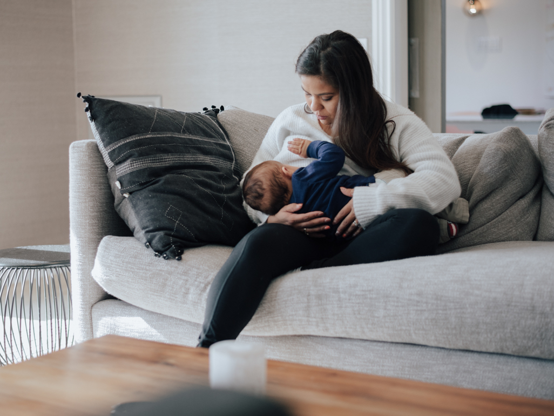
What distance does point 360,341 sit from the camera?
112 centimetres

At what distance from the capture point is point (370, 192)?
1.32 metres

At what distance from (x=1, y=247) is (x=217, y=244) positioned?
7.21 ft

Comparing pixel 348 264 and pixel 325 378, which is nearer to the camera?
pixel 325 378

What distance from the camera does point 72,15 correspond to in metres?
3.54

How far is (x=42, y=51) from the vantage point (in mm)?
3338

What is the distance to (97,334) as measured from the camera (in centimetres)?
145

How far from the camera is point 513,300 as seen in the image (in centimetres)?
95

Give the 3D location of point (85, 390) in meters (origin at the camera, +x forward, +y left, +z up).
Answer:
(0.60, 0.24, -0.22)

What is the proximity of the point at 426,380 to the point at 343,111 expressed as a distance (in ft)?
2.71

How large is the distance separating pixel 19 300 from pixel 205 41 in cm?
195

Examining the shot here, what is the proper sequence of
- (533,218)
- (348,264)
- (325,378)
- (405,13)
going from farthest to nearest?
(405,13), (533,218), (348,264), (325,378)

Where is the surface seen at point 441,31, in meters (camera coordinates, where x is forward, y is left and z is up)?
(3.11, -1.05, 1.12)

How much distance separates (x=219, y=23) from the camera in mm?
3186

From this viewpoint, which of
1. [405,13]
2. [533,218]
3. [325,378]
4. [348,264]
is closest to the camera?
[325,378]

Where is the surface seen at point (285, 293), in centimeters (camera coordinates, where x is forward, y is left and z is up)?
(115, -2, -20)

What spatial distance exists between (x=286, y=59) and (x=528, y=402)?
9.09ft

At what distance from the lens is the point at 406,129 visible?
4.99 ft

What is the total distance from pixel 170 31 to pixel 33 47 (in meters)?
0.92

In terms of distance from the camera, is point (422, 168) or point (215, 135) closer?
point (422, 168)

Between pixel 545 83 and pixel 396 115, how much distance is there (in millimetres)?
2072

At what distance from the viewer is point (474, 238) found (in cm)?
149

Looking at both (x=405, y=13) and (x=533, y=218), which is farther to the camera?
(x=405, y=13)
